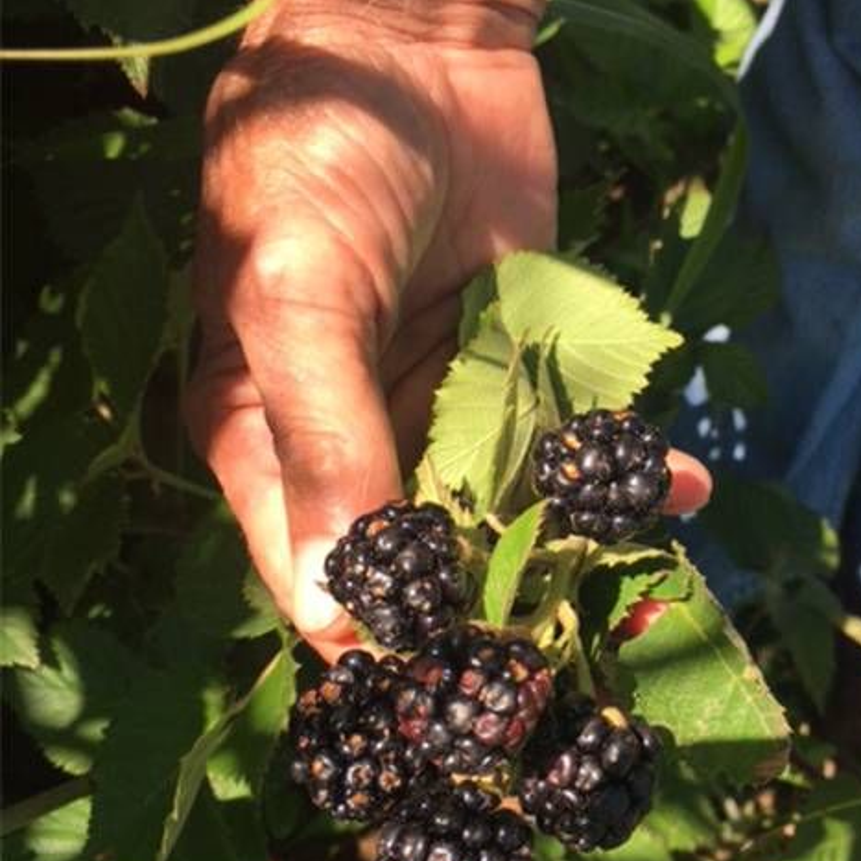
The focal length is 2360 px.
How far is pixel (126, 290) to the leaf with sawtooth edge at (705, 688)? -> 17.4 cm
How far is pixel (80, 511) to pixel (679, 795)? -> 18.2 cm
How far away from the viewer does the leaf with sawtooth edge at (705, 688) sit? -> 51.3 cm
